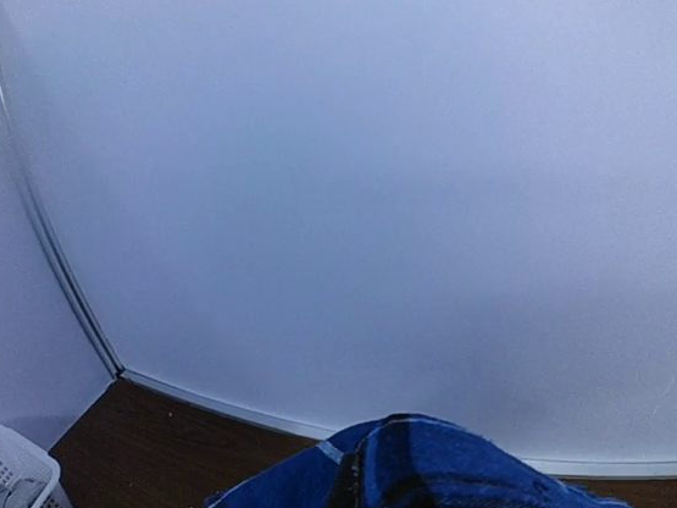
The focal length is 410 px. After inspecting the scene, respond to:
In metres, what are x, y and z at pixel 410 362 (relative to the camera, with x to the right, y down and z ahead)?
(0.083, 0.126, 0.468)

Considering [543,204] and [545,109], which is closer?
[545,109]

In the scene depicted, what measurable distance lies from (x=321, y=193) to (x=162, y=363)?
20.48 inches

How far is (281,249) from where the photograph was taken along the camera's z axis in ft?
1.50

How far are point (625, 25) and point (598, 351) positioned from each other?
0.31 meters

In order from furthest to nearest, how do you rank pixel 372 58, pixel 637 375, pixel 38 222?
pixel 38 222 > pixel 637 375 > pixel 372 58

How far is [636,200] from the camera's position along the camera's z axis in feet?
0.93

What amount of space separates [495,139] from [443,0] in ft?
0.40

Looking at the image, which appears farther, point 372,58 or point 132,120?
point 132,120

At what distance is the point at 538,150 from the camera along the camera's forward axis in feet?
0.99

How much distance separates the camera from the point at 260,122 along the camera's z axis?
1.276 ft

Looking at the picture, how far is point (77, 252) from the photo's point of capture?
2.173 feet

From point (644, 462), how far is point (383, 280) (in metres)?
0.45

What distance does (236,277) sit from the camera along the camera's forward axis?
51.0 cm

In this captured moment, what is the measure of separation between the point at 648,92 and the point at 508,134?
0.409 ft

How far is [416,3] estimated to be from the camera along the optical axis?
0.28m

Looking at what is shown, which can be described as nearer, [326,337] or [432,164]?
[432,164]

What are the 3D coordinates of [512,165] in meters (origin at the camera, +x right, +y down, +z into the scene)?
(0.144, -0.073, 0.316)

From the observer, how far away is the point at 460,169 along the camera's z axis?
33.7cm

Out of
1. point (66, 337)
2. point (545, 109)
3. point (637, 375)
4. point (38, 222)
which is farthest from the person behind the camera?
point (66, 337)

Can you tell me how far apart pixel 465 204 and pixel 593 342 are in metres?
0.20

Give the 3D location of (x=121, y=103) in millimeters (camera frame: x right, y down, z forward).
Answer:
(-274, -187, 448)

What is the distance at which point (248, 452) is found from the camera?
0.57 m
